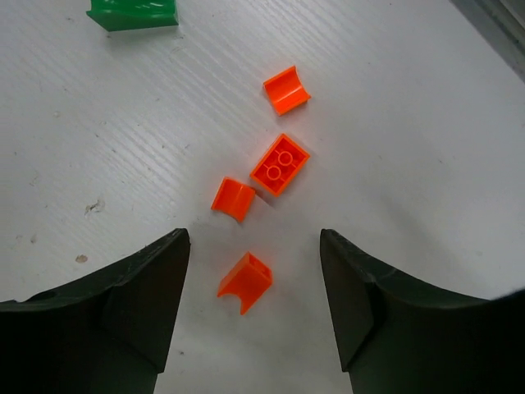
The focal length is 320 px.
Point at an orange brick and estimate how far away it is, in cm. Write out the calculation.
Pixel: (280, 164)
Edge pixels: (263, 187), (296, 144)
Apparent size = √((296 − 263)² + (187 − 144)²) = 54 px
Actual size ≈ 2.3 cm
Depth = focal length × actual size ÷ apparent size = 320 × 2.3 ÷ 54 = 13.6 cm
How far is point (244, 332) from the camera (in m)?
0.168
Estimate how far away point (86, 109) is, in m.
0.145
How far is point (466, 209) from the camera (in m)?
0.163
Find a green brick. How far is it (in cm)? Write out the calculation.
Pixel: (132, 12)
Edge pixels: (89, 16), (177, 16)
Apparent size = 177 − 89 = 88 px
Actual size ≈ 3.5 cm
Depth = focal length × actual size ÷ apparent size = 320 × 3.5 ÷ 88 = 12.7 cm
